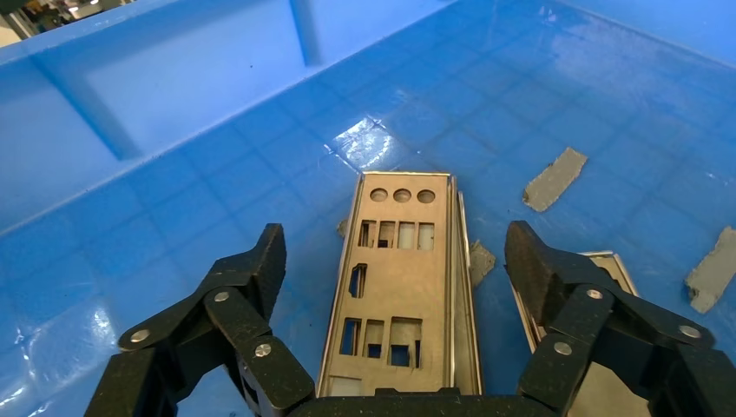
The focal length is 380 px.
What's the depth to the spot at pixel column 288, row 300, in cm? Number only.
16.5
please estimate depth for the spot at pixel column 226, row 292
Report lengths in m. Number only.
0.113
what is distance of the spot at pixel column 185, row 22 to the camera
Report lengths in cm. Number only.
17.8
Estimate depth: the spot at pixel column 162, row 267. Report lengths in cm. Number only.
17.7
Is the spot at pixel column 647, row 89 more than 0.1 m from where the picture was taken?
Yes.
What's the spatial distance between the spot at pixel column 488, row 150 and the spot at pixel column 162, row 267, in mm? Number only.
176
